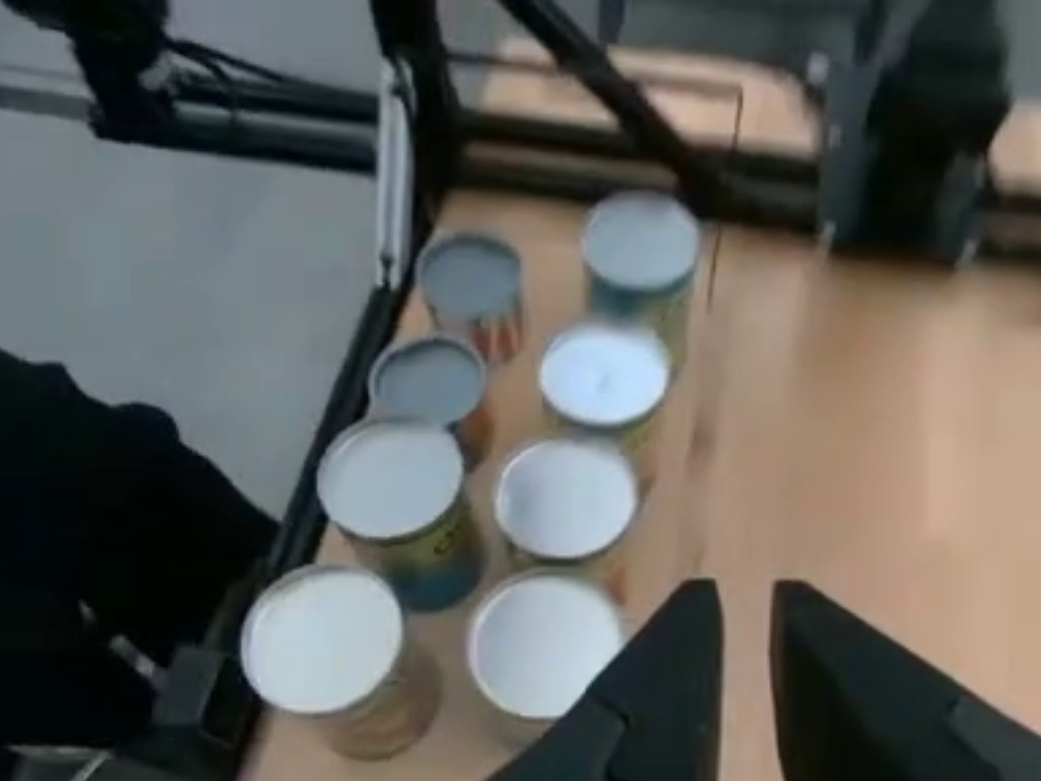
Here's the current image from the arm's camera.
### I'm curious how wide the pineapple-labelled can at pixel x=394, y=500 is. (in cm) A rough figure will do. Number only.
6

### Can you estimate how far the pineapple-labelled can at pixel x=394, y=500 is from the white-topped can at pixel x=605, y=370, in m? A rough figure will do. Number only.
0.12

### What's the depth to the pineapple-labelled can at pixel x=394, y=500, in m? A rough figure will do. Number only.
0.41

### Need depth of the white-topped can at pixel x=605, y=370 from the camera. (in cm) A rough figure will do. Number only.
45

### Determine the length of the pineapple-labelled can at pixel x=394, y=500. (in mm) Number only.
105

